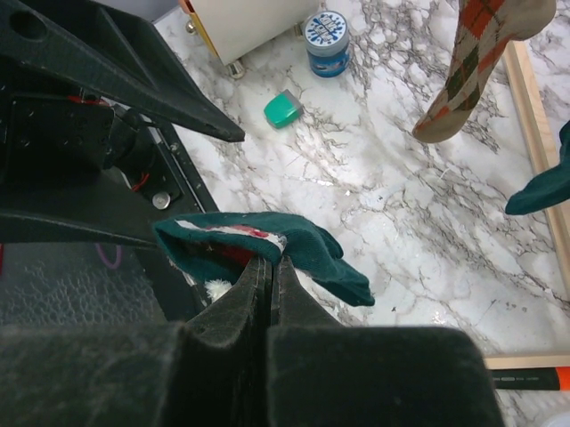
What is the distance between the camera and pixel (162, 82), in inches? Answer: 5.8 inches
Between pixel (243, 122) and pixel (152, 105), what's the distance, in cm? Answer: 45.0 centimetres
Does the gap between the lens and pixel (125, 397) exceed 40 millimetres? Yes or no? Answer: no
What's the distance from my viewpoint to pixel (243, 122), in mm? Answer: 566 millimetres
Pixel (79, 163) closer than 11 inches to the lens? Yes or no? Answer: yes
